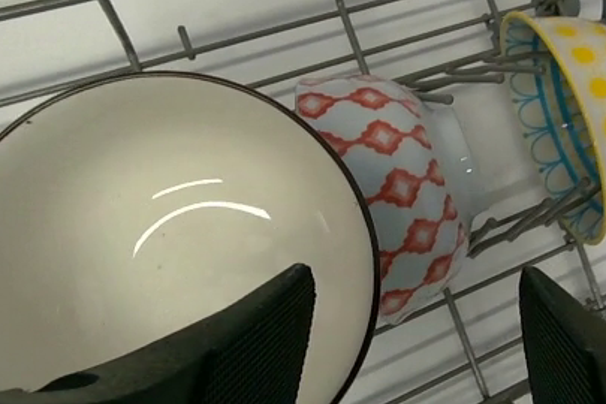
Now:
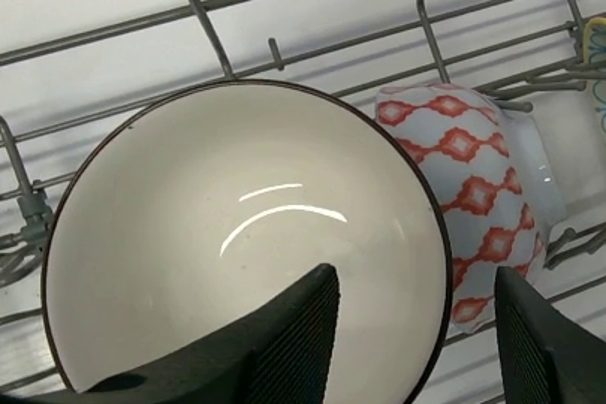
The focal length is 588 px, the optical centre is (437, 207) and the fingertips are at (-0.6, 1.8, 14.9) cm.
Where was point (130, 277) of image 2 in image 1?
[36, 280]
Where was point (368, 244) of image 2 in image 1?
[292, 240]
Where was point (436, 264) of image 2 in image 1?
[363, 257]
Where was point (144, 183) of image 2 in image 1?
[48, 181]
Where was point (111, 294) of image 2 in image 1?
[14, 298]
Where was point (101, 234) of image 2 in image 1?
out of view
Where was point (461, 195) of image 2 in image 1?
[385, 187]
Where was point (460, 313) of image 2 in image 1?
[386, 305]
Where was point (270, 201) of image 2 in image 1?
[186, 198]
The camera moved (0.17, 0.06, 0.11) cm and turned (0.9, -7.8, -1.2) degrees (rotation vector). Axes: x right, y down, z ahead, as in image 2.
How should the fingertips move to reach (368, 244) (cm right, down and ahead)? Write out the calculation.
Match in image 1: (292, 240)
Lens distortion: small
Corrected for the turn = (292, 240) rotated by (-0.9, 7.8, 1.2) degrees = (374, 246)
Parallax in x = 374 - 368 = 6 px, too small to triangulate
Depth ≈ 17.9 cm
Right of the camera = (x - centre x) × depth / focal length = (368 - 437) × 17.9 / 588 = -2.1 cm
Down from the camera = (y - centre y) × depth / focal length = (244 - 207) × 17.9 / 588 = 1.1 cm
Offset = (right, down, depth) - fingertips = (-2.1, 1.1, 17.9) - (-0.6, 1.8, 14.9) = (-1.5, -0.7, 3.0) cm
Is that point where the fingertips would close? no
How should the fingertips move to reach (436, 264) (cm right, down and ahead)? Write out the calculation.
Match in image 1: (363, 257)
Lens distortion: small
Corrected for the turn = (363, 257) rotated by (-0.9, 7.8, 1.2) degrees = (442, 265)
Parallax in x = 442 - 436 = 6 px, too small to triangulate
Depth ≈ 16.5 cm
Right of the camera = (x - centre x) × depth / focal length = (436 - 437) × 16.5 / 588 = 0.0 cm
Down from the camera = (y - centre y) × depth / focal length = (264 - 207) × 16.5 / 588 = 1.6 cm
Offset = (right, down, depth) - fingertips = (0.0, 1.6, 16.5) - (-0.6, 1.8, 14.9) = (0.6, -0.2, 1.6) cm
Is that point where the fingertips would close? maybe
